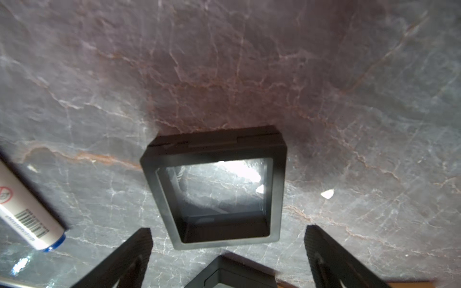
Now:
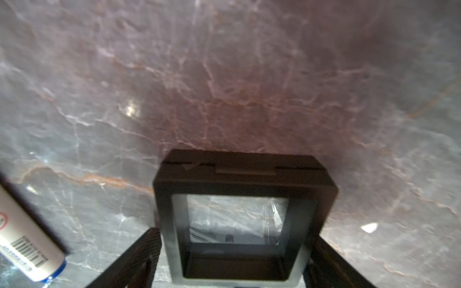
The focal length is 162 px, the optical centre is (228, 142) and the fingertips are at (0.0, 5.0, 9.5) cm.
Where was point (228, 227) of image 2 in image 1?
[205, 197]
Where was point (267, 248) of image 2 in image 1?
[251, 213]
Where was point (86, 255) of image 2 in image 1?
[83, 230]
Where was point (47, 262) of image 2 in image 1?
[48, 233]
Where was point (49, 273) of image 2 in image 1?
[49, 244]
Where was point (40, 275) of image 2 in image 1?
[42, 245]
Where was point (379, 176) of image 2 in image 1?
[328, 146]
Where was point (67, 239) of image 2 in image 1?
[65, 214]
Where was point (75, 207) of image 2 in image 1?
[70, 183]
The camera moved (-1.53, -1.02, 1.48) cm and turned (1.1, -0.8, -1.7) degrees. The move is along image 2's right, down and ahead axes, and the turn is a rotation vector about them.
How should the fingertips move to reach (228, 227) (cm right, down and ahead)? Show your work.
Match in image 1: (205, 197)
Lens distortion: small
Without the rotation = (205, 197) rotated by (-1.1, 0.8, 1.7) degrees = (205, 200)
Parallax in y = 200 − 227 = -27 px
Pixels from centre = 200 − 142 = 58 px
Depth = (focal length × move down − pixels from centre × move ahead) / parallax = (162 × (-1.02) − 58 × 1.48) / (-27) = (-165.24 − 85.84) / (-27) = -251.08 / (-27) = 9.3 cm
Right of the camera ≈ 0.0 cm
Down from the camera ≈ 4.6 cm
Offset = (right, down, depth) − fingertips = (0.0, 4.6, 9.3) − (0.0, 5.0, 9.5) = (0.0, -0.4, -0.2) cm
Between the fingers? yes
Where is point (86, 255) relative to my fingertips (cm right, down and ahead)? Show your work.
Match in image 1: (83, 230)
Lens distortion: small
Without the rotation = (83, 230) rotated by (-1.1, 0.8, 1.7) degrees = (83, 229)
Parallax in y = 229 − 255 = -26 px
Pixels from centre = 229 − 142 = 87 px
Depth = (focal length × move down − pixels from centre × move ahead) / parallax = (162 × (-1.02) − 87 × 1.48) / (-26) = (-165.24 − 128.76) / (-26) = -294 / (-26) = 11.3 cm
Right of the camera ≈ -10.0 cm
Down from the camera ≈ 7.4 cm
Offset = (right, down, depth) − fingertips = (-10.0, 7.4, 11.3) − (0.0, 5.0, 9.5) = (-10.0, 2.4, 1.8) cm
Between the fingers? no
